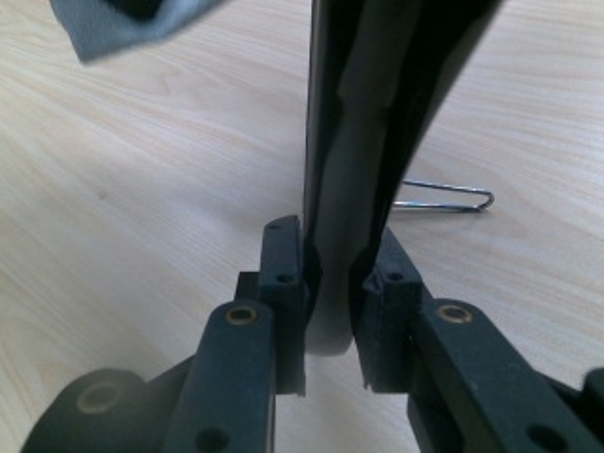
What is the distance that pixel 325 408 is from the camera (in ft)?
0.496

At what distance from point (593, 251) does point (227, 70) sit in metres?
0.242

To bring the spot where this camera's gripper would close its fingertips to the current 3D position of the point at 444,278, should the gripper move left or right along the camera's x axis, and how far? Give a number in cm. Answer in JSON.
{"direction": "right", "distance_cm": 5.5}

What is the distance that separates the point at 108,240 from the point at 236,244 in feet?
0.238

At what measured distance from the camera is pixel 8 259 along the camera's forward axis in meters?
0.218

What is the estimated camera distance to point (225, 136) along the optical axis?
0.249 meters

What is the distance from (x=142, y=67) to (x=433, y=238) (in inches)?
10.12

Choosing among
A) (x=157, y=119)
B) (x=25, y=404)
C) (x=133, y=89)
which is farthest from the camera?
(x=133, y=89)

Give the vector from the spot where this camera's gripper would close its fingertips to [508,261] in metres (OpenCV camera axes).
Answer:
(0.082, 0.008, 0.062)

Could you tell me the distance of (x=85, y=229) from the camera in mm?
222

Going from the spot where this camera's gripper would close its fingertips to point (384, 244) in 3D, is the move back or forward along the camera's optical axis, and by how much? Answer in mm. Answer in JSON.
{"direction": "back", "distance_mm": 22}

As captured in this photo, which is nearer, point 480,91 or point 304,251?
point 304,251

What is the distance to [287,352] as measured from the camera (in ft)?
0.256

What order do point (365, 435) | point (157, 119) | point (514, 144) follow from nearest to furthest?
point (365, 435), point (514, 144), point (157, 119)

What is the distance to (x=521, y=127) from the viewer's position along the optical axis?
21.7 centimetres

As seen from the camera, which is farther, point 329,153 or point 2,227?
point 2,227

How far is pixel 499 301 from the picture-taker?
0.542 feet

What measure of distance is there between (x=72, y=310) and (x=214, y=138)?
12.4cm

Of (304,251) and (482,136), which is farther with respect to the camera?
(482,136)

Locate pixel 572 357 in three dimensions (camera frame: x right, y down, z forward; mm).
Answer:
(97, 47, 149)

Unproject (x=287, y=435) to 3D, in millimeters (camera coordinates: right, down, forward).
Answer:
(-5, 75, 148)

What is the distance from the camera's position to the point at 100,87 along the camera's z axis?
1.000ft

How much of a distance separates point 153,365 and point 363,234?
134mm

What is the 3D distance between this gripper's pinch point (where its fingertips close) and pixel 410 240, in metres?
0.087

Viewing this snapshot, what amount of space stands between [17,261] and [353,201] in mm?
222

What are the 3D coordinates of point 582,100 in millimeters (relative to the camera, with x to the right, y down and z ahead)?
(148, -66, 221)

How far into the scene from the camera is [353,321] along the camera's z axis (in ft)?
0.296
